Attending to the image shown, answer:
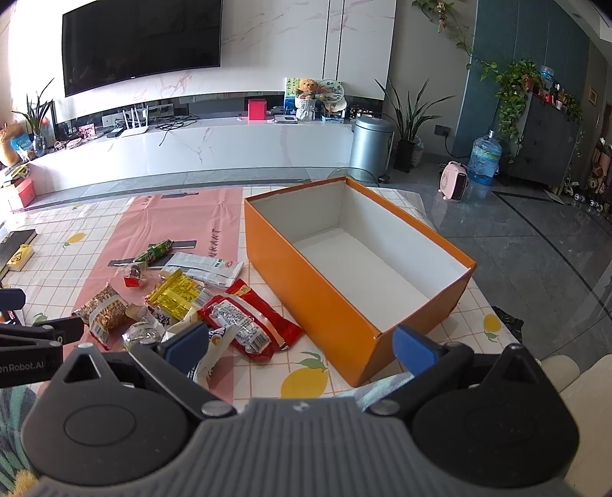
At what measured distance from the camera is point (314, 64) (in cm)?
167.8

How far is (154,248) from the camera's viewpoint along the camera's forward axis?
0.476 metres

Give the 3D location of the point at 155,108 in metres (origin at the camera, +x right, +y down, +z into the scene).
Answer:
(-1.047, -1.069, 1.656)

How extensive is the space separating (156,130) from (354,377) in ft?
6.277

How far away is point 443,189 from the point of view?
1.795 metres

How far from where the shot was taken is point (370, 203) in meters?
0.503

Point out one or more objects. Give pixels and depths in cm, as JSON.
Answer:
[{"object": "red packet", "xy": [249, 319], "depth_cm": 35.8}, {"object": "empty orange box", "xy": [321, 291], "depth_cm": 31.3}]

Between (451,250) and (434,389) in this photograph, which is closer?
(434,389)

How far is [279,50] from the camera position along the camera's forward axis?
5.161ft

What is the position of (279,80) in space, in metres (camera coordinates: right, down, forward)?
(-0.158, -1.228, 1.722)

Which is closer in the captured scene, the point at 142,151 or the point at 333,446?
the point at 333,446

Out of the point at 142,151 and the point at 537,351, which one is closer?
the point at 537,351

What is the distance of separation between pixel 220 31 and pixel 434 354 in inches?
79.12

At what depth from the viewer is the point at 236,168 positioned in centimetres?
183.9

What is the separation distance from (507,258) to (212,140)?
1926 mm

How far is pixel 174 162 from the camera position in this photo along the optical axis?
1.717 metres

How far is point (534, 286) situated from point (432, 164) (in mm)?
1482

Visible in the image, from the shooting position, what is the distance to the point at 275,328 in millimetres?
365
